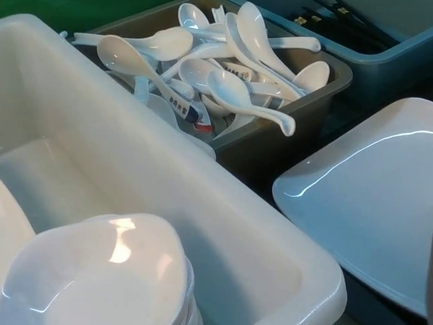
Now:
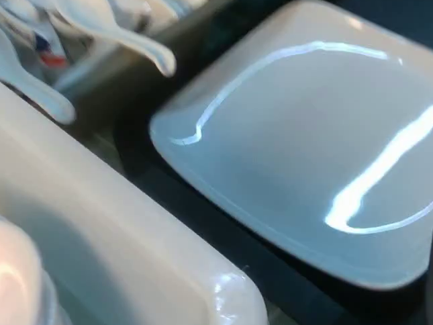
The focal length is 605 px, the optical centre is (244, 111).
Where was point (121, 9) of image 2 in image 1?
[256, 93]
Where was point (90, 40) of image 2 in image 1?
[231, 115]
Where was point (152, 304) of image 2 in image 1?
[262, 291]
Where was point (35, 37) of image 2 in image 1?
[191, 111]
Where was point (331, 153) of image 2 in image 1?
[425, 219]
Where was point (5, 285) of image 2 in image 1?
[159, 263]
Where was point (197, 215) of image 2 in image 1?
hidden
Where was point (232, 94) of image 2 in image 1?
[341, 166]
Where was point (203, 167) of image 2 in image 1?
[312, 219]
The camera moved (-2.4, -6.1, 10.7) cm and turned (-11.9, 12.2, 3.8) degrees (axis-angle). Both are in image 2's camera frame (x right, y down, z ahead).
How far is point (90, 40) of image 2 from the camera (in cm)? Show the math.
In image 1: (231, 115)
Lens distortion: small
Corrected for the turn = (231, 115) rotated by (11.9, -12.2, -3.8) degrees = (93, -9)
Parallax in y = -9 − 40 = -49 px
Pixels from centre = -9 − 111 = -120 px
Depth = (focal length × move down − pixels from centre × move ahead) ÷ parallax = (605 × (-6.1) − (-120) × 10.7) ÷ (-49) = (-3690.5 − (-1284)) ÷ (-49) = -2406.5 ÷ (-49) = 49.1 cm
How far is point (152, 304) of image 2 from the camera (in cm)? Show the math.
In image 1: (262, 291)
Lens distortion: small
Corrected for the turn = (262, 291) rotated by (11.9, -12.2, -3.8) degrees = (141, 164)
Parallax in y = 164 − 304 = -140 px
Pixels from centre = 164 − 111 = 53 px
Depth = (focal length × move down − pixels from centre × move ahead) ÷ parallax = (605 × (-6.1) − 53 × 10.7) ÷ (-140) = (-3690.5 − 567.1) ÷ (-140) = -4257.6 ÷ (-140) = 30.4 cm
